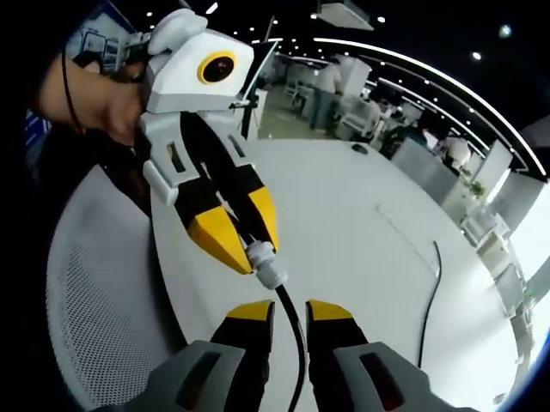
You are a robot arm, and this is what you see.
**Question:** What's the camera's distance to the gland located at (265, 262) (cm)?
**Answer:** 12 centimetres

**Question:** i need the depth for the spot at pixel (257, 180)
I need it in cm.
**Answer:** 14 centimetres

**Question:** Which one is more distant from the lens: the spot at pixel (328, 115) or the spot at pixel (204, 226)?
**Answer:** The spot at pixel (328, 115)

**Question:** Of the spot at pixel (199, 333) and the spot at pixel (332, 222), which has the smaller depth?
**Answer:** The spot at pixel (199, 333)

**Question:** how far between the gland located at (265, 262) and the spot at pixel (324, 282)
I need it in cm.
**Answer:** 23 centimetres

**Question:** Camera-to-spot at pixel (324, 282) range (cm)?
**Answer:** 30 centimetres

